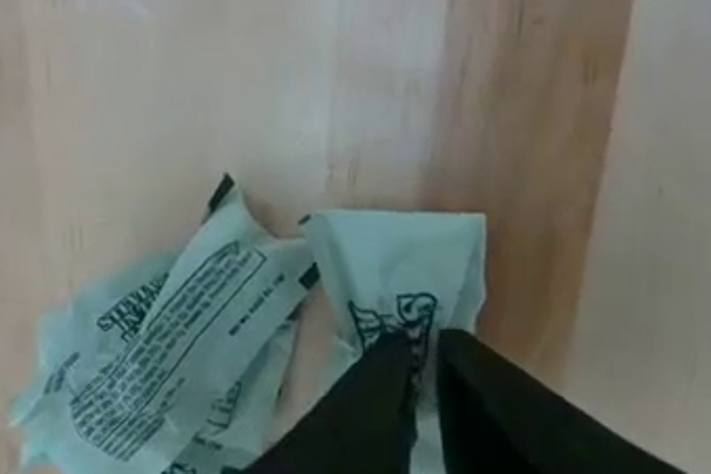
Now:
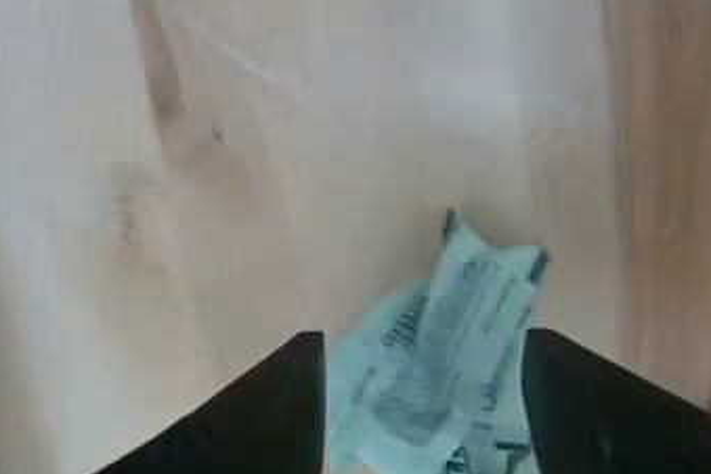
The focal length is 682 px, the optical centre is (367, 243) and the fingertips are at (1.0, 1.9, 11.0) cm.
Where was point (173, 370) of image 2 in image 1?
out of view
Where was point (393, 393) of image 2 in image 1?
[97, 387]
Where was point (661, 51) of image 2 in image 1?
[504, 50]
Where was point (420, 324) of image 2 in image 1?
[151, 309]
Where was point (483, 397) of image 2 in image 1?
[215, 410]
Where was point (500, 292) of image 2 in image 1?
[261, 290]
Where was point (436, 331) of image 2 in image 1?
[167, 322]
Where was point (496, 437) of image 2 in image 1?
[225, 460]
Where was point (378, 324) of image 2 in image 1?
[101, 299]
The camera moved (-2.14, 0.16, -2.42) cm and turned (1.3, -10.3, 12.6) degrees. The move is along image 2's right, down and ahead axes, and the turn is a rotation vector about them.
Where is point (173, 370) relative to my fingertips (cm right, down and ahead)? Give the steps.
In image 1: out of view, so can't triangulate
Estimated depth ≈ 18.0 cm
Right of the camera = (x - centre x) * depth / focal length = (173 - 367) * 18.0 / 682 = -5.1 cm
Down from the camera = (y - centre y) * depth / focal length = (370 - 243) * 18.0 / 682 = 3.4 cm
Offset = (right, down, depth) - fingertips = (-5.1, 3.4, 18.0) - (1.0, 1.9, 11.0) = (-6.1, 1.5, 7.0) cm
Would the fingertips close on that exact spot? no
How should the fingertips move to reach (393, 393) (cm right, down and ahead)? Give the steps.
In image 1: (97, 387)
Lens distortion: small
Corrected for the turn = (97, 387) rotated by (-1.3, 10.3, -12.6) degrees = (266, 436)
Shift in x = 266 - 393 = -127 px
Pixels from centre = 266 - 367 = -101 px
Depth = (focal length * move right - pixels from centre * move ahead) / shift = (682 * (-2.14) - (-101) * (-2.42)) / (-127) = (-1459.48 - 244.42) / (-127) = -1703.9 / (-127) = 13.4 cm
Right of the camera = (x - centre x) * depth / focal length = (393 - 367) * 13.4 / 682 = 0.5 cm
Down from the camera = (y - centre y) * depth / focal length = (393 - 243) * 13.4 / 682 = 2.9 cm
Offset = (right, down, depth) - fingertips = (0.5, 2.9, 13.4) - (1.0, 1.9, 11.0) = (-0.5, 1.0, 2.4) cm
Would the fingertips close on that exact spot? no
